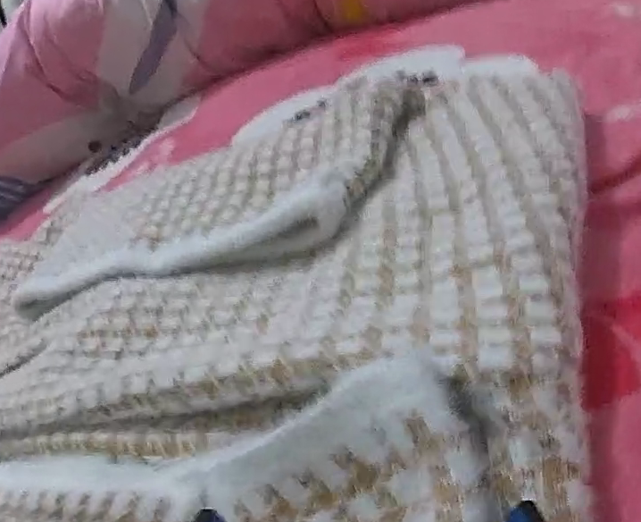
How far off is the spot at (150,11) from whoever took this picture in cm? 60.0 centimetres
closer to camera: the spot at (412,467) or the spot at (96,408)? the spot at (412,467)
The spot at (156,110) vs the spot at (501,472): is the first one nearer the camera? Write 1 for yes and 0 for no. 0
